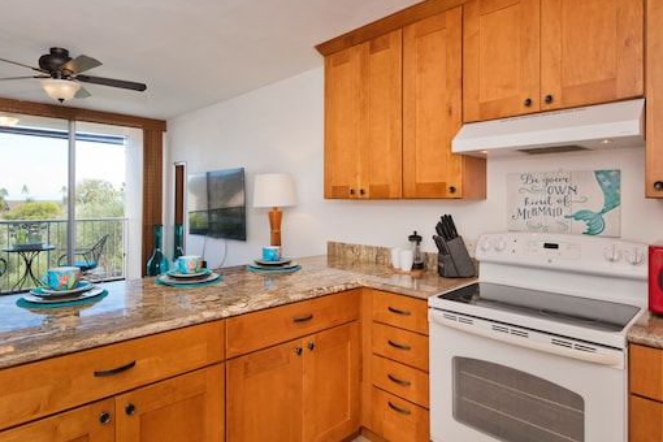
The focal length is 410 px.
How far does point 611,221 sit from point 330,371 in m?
1.50

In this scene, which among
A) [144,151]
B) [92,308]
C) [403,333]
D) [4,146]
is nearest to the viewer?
[92,308]

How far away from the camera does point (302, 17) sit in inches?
99.4

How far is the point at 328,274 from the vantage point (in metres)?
2.32

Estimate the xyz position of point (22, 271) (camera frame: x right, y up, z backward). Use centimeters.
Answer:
(-386, -62, -482)

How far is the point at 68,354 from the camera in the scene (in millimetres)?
1141

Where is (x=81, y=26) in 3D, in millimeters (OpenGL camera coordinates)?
(-1601, 1238, -2565)

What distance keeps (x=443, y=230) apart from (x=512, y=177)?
45 cm

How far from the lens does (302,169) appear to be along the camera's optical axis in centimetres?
354

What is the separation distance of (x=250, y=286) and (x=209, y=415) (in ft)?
2.00

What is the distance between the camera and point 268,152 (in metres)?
3.88

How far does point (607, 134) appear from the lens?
1668 millimetres

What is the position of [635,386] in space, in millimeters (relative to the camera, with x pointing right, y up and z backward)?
(985, -544, -1396)

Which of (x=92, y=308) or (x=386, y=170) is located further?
(x=386, y=170)

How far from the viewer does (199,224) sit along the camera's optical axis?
4.74m

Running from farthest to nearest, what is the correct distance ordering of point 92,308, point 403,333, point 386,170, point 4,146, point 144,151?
1. point 144,151
2. point 4,146
3. point 386,170
4. point 403,333
5. point 92,308

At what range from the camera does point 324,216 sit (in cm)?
335

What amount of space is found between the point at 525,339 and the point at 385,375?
2.63 feet

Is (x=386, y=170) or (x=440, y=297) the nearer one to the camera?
(x=440, y=297)

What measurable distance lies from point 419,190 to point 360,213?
75cm

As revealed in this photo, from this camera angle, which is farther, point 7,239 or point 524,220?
point 7,239

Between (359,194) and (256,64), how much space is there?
4.80 feet

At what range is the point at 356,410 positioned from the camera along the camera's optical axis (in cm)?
220
